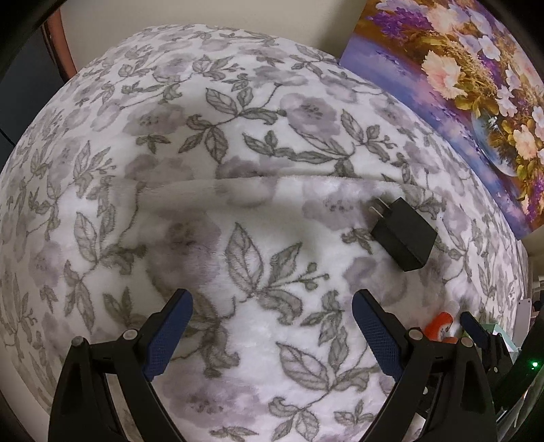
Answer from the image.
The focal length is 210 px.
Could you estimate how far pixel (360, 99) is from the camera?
The depth of pixel (360, 99) is 8.6 inches.
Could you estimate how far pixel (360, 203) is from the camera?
The depth of pixel (360, 203) is 6.7 inches.
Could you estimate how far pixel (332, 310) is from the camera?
The depth of pixel (332, 310) is 5.8 inches.
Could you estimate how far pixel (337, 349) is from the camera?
The depth of pixel (337, 349) is 5.5 inches.
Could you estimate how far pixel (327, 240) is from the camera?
The depth of pixel (327, 240) is 6.3 inches.
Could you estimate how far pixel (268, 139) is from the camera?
The depth of pixel (268, 139) is 7.0 inches.
